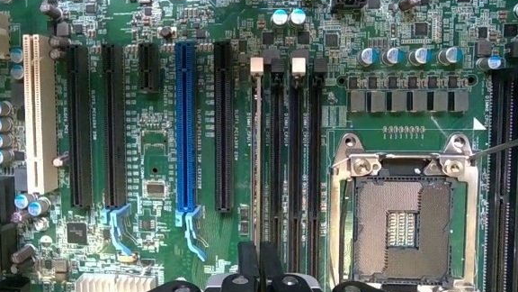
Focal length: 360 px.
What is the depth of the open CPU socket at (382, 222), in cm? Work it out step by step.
Physical size ≈ 7.6 cm
Opposite edges: (330, 222), (475, 224)
Size in pixels = √((475 - 330)² + (224 - 222)²) = 145 px
Distance = focal length · physical size / size in pixels = 360 · 7.6 / 145 = 18.9 cm
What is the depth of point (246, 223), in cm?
19.7
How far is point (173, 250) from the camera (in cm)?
20.1
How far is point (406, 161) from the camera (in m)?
0.19
